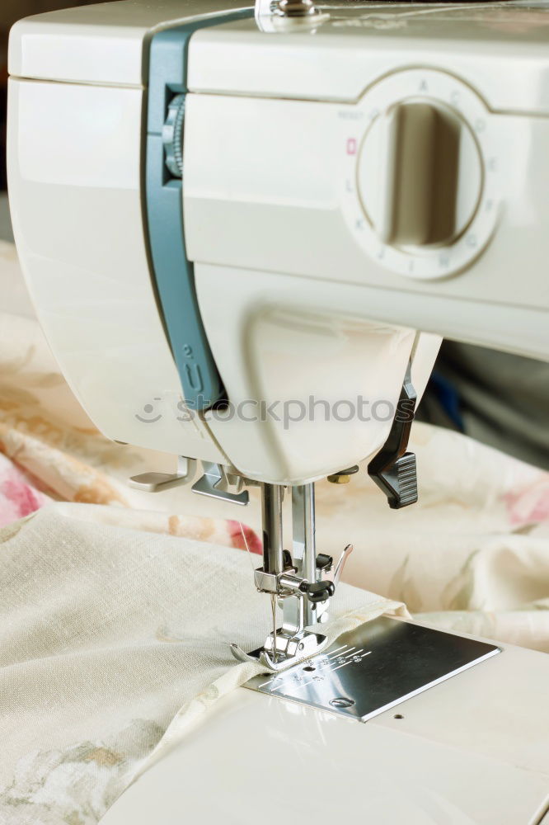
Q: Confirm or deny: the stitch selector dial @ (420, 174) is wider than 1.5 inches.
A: Yep
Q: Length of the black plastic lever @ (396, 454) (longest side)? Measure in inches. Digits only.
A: 1.7
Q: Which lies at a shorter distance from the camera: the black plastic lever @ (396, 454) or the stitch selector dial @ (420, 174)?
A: stitch selector dial
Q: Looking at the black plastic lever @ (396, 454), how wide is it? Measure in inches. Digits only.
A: 0.4
